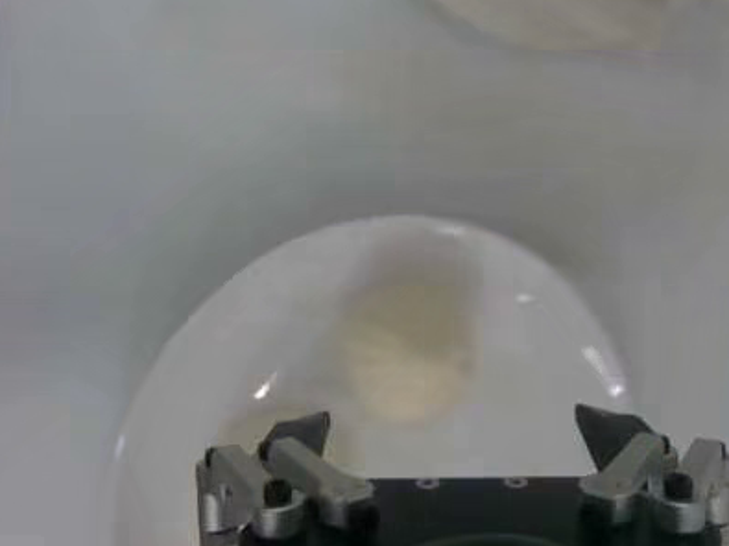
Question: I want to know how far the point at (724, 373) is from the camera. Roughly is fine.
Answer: ~42 centimetres

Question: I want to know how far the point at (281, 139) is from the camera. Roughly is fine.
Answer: ~35 centimetres

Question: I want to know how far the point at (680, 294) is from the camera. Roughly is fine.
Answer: ~41 centimetres

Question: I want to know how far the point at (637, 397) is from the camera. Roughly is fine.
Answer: ~41 centimetres

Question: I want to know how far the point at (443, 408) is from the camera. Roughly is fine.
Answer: ~37 centimetres

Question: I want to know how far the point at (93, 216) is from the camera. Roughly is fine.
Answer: ~33 centimetres

